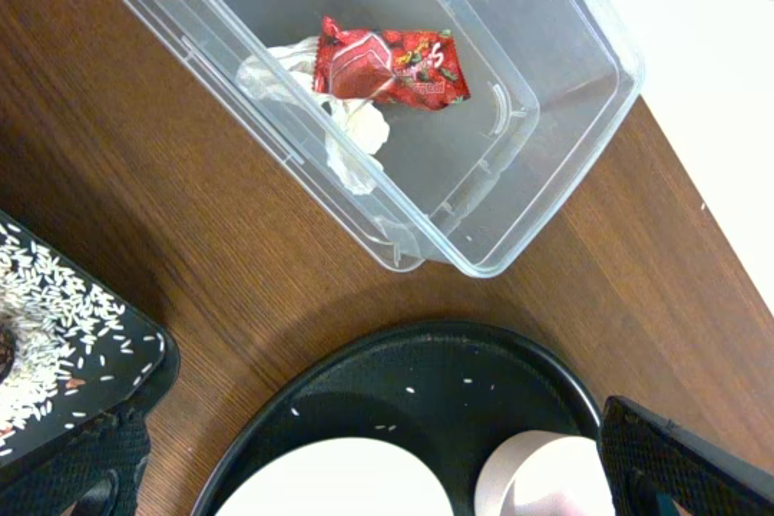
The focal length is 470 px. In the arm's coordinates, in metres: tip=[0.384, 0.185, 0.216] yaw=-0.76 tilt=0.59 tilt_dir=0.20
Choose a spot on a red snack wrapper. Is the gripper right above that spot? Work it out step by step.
Red snack wrapper: pixel (390, 65)
Spot straight below the gripper: (252, 315)
Offset right in the picture ≈ 0.083 m
Offset up in the picture ≈ 0.166 m
Picture right, in the arm's axes = (cos(yaw), sin(yaw)) = (cos(-0.76), sin(-0.76)) = (0.725, -0.689)
Picture up, in the arm's axes = (-sin(yaw), cos(yaw)) = (0.689, 0.725)
Move = offset right × picture right + offset up × picture up = 0.083 × (0.725, -0.689) + 0.166 × (0.689, 0.725) = (0.175, 0.063) m
New position = tip + move = (0.384, 0.185) + (0.175, 0.063) = (0.559, 0.248) m
Length of the move = √(0.175² + 0.063²) = 0.186 m
Lined up (within 0.02 m)? 0.186 ≥ 0.02, so no
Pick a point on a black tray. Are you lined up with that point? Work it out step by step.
Black tray: pixel (495, 387)
Spot straight below the gripper: (252, 315)
Offset right in the picture ≈ 0.189 m
Offset up in the picture ≈ -0.064 m
Picture right, in the arm's axes = (cos(yaw), sin(yaw)) = (cos(-0.76), sin(-0.76)) = (0.725, -0.689)
Picture up, in the arm's axes = (-sin(yaw), cos(yaw)) = (0.689, 0.725)
Move = offset right × picture right + offset up × picture up = 0.189 × (0.725, -0.689) + (-0.064) × (0.689, 0.725) = (0.093, -0.177) m
New position = tip + move = (0.384, 0.185) + (0.093, -0.177) = (0.477, 0.008) m
Length of the move = √(0.093² + (-0.177)²) = 0.200 m
Lined up (within 0.02 m)? 0.200 ≥ 0.02, so no
